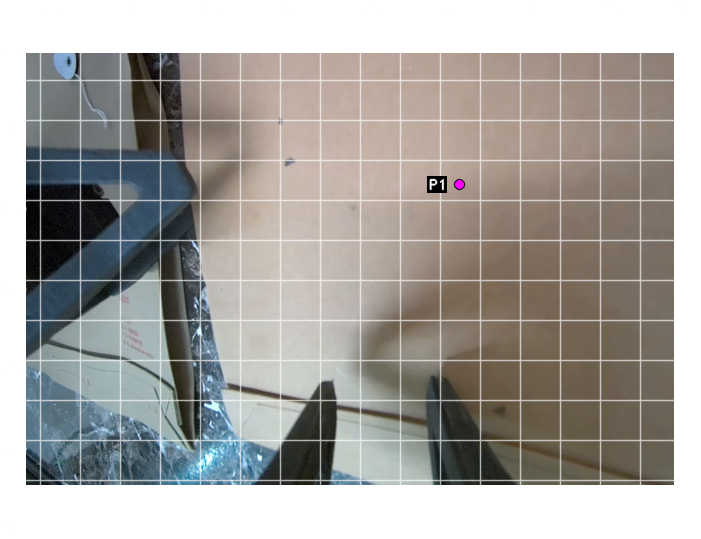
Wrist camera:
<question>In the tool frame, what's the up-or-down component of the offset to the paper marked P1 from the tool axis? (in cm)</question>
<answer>6 centimetres up</answer>
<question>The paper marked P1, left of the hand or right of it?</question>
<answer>Right</answer>
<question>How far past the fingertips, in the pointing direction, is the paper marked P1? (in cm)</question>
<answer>2 centimetres</answer>
